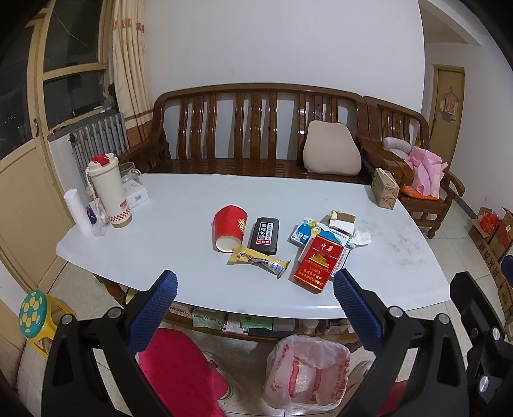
If the wrist camera rolled 180 degrees about its lens axis, on which side of the yellow snack wrapper would the red lid appear, right or left? Answer: right
After releasing the yellow snack wrapper, which way in the camera image should the wrist move to get to the red lid, left or right? Answer: left
